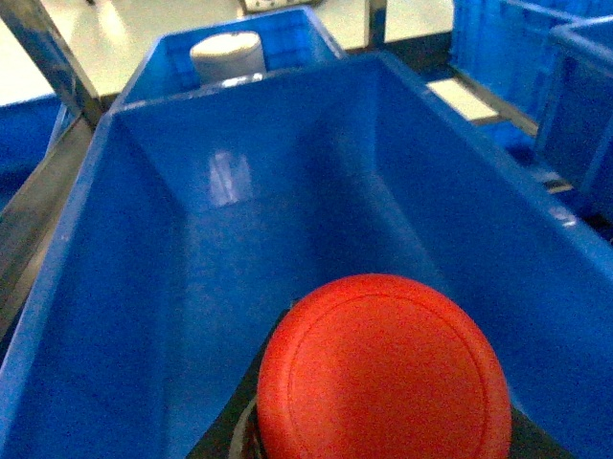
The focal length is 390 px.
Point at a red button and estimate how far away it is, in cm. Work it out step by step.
Position in the image: (383, 367)
Endpoints: (261, 366), (500, 366)
Size in the image = 500 - 261 = 239 px
Actual size ≈ 4.0 cm
Distance = focal length × actual size / size in the image = 390 × 4.0 / 239 = 6.5 cm
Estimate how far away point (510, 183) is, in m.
0.274
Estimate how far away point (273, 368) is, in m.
0.064
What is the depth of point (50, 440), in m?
0.216
